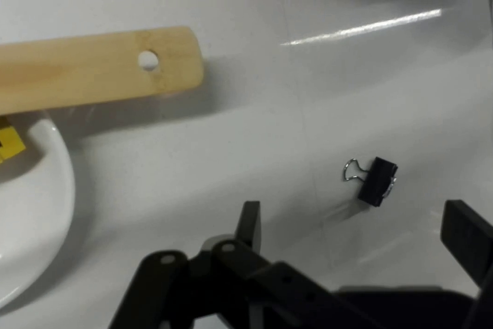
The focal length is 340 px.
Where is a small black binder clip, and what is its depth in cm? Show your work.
Position in the image: (378, 182)
Edges: (344, 166), (392, 188)
Size in the image = √((392 - 344)² + (188 - 166)²) = 53 px
True size ≈ 3.7 cm
Depth = focal length · true size / size in the image = 340 · 3.7 / 53 = 23.7 cm
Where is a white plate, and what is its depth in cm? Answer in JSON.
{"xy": [32, 180], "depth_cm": 13.9}
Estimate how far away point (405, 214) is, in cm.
27.2
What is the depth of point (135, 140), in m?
0.16
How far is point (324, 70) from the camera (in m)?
0.20
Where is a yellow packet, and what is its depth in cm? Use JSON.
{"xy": [7, 145], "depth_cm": 12.5}
